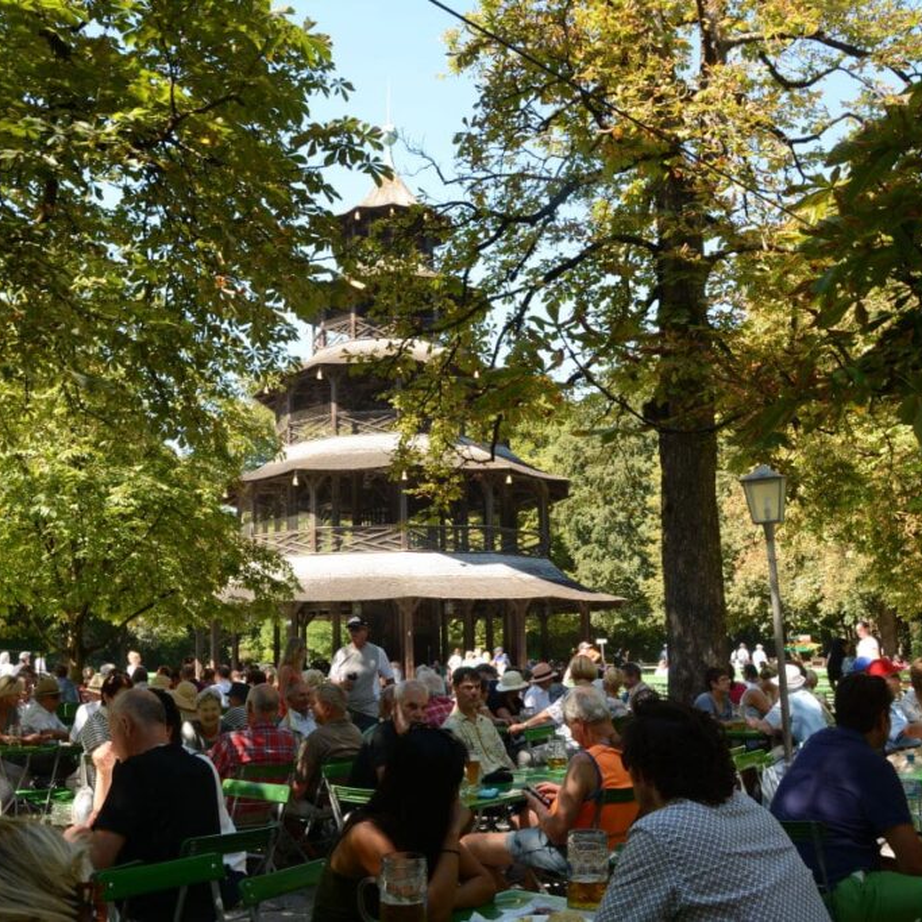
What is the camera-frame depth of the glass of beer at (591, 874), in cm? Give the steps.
Opposite edges: (588, 829), (588, 910)
True size parallel to the image plane ≈ 28.1 cm
Size in the image = 910 − 829 = 81 px
Focal length ≈ 1160 px
Depth = focal length × true size ÷ size in the image = 1160 × 28.1 ÷ 81 = 402.4 cm
